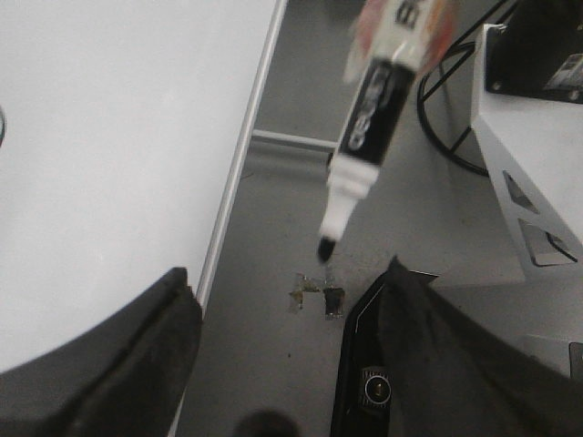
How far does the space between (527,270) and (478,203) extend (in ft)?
2.258

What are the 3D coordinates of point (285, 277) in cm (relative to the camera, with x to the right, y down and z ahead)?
(-1.7, 19.9, 112.1)

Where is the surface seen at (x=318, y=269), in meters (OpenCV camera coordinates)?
(0.066, 0.181, 1.128)

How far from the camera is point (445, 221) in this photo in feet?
3.894

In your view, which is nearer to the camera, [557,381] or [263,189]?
[557,381]

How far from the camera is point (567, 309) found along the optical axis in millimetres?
502

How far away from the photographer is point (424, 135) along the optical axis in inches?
51.03

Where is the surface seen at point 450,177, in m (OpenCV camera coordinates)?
(0.438, -0.056, 1.242)

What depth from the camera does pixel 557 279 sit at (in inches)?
21.01

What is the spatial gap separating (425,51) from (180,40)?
36.3 cm

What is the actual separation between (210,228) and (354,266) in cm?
72.8

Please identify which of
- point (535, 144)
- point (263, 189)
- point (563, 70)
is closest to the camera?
point (563, 70)

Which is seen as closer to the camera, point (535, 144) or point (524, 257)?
point (535, 144)

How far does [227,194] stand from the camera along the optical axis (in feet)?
1.568

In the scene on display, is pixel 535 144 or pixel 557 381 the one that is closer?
pixel 557 381

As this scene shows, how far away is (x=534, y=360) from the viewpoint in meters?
0.075

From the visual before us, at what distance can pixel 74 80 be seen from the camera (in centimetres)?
34.6

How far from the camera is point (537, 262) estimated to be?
0.546m

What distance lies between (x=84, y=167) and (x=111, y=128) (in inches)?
1.63

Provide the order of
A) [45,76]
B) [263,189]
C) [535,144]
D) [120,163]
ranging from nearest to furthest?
[45,76]
[120,163]
[535,144]
[263,189]

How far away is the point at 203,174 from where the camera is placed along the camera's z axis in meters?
0.456

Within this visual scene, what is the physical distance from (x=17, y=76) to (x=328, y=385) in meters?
0.910
